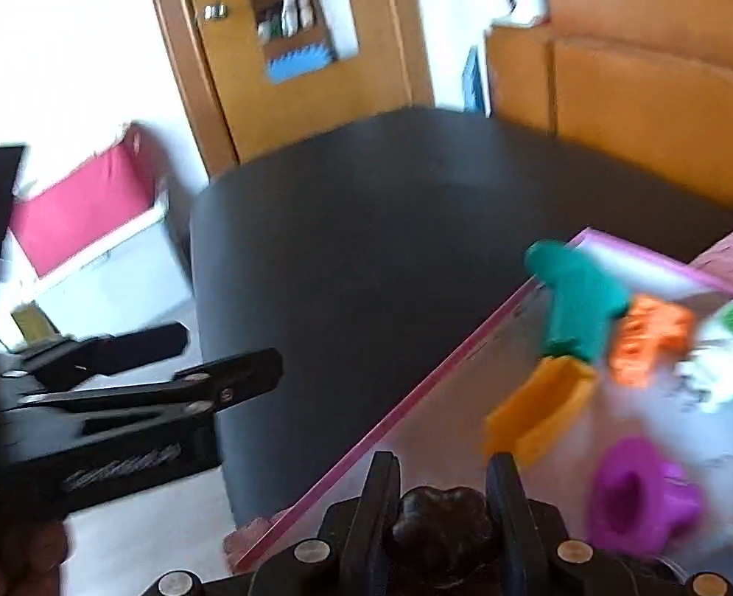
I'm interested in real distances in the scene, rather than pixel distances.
est. distance the spot at (664, 206) to the spot at (71, 377) = 54 cm
the spot at (158, 169) z distance from camera = 164 cm
depth of the spot at (179, 406) = 13 cm
